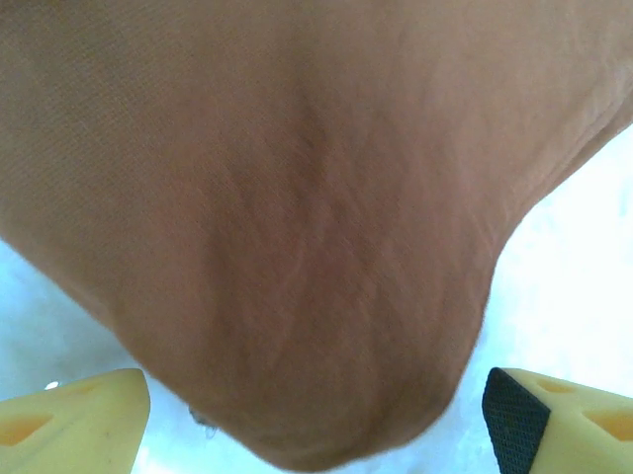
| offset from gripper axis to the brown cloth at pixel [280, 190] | left: 1 cm / up: 4 cm |
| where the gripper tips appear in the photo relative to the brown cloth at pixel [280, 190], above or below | below |
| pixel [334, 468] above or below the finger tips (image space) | below |
